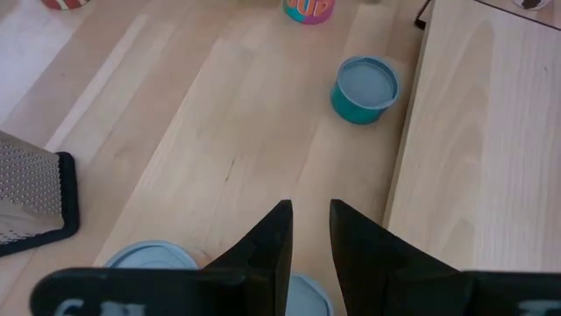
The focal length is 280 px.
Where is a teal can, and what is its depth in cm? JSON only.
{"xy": [365, 91], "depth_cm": 28.5}
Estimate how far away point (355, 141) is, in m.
0.30
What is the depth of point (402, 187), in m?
0.23
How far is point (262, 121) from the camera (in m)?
0.29
